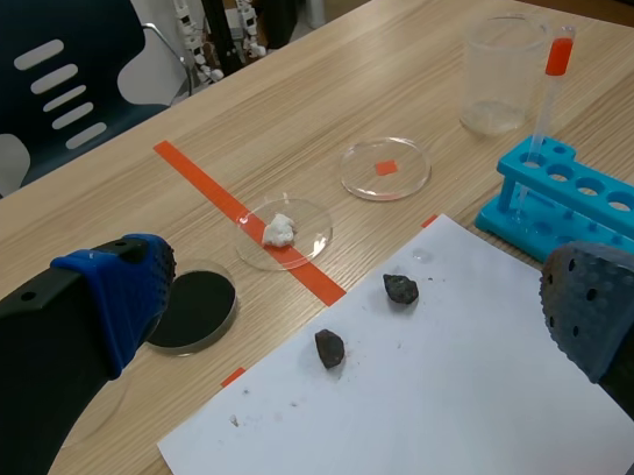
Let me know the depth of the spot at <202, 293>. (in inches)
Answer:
15.3 in
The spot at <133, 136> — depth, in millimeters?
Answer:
578 mm
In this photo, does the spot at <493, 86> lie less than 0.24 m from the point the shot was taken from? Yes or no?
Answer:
no
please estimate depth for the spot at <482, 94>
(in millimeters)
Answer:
469 mm
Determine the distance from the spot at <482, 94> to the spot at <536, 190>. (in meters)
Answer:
0.171 m
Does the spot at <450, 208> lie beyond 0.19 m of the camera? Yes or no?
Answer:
yes
